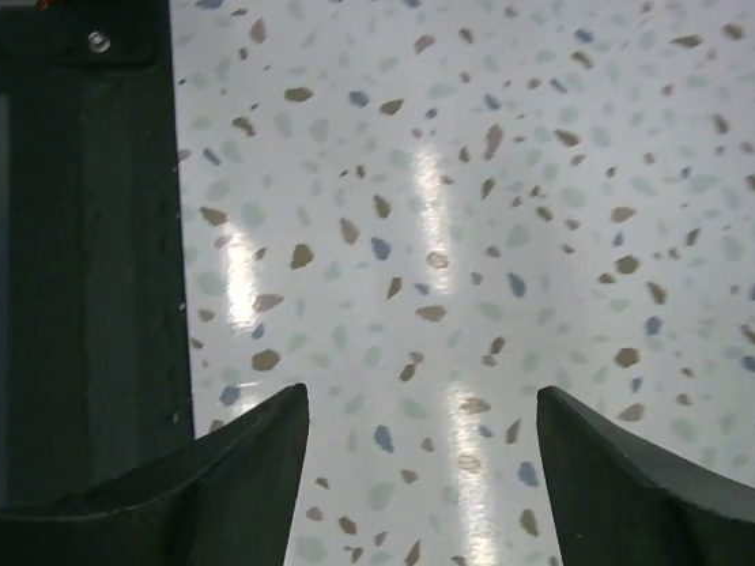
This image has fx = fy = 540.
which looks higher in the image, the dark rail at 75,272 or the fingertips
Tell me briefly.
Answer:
In the image, the dark rail at 75,272 appears higher than the fingertips.
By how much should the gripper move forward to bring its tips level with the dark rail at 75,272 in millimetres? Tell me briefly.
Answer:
Close to 178 millimetres.
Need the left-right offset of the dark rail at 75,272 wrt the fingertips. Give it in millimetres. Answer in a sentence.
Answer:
My estimate is 235 millimetres left.
